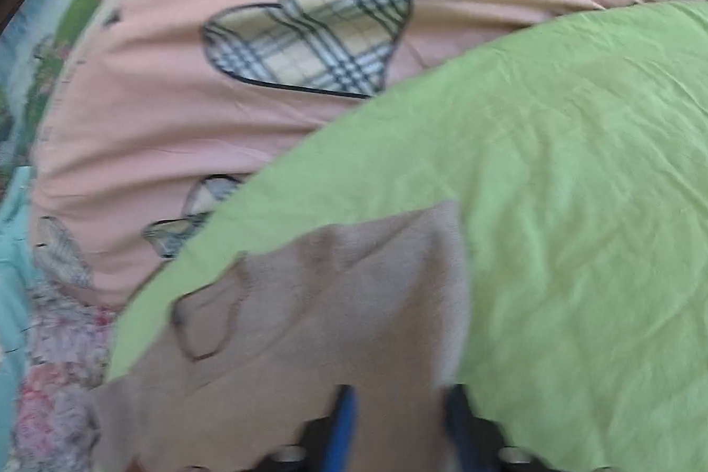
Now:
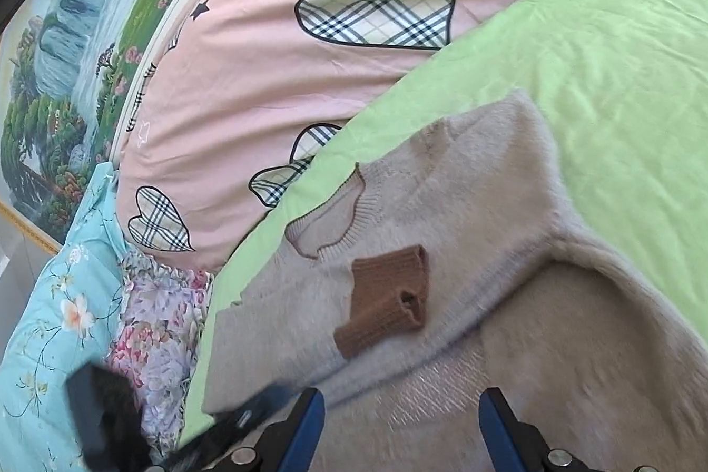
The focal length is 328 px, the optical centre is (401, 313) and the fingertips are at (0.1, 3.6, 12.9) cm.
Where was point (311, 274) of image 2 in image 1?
[187, 384]
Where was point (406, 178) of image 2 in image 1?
[289, 296]
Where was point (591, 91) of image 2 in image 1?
[549, 227]
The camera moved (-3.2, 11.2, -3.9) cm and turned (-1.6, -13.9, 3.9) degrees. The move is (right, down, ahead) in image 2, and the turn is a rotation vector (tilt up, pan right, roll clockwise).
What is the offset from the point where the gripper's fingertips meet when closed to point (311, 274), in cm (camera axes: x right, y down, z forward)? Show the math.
Same point in image 1: (187, 384)
Lens distortion: too large to triangulate
Depth by eye ≈ 33.4 cm
Right of the camera ≈ -9.5 cm
Down from the camera ≈ -4.1 cm
From the fingertips = (right, down, depth) - fingertips = (-9.5, -4.1, 33.4) - (0.1, 3.6, 12.9) = (-9.6, -7.7, 20.5) cm
Between the fingers? no
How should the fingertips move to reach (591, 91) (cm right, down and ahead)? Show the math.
Same point in image 1: (549, 227)
Lens distortion: too large to triangulate
Depth by eye ≈ 17.3 cm
Right of the camera ≈ 14.3 cm
Down from the camera ≈ -16.8 cm
From the fingertips = (right, down, depth) - fingertips = (14.3, -16.8, 17.3) - (0.1, 3.6, 12.9) = (14.2, -20.4, 4.4) cm
Between the fingers? no
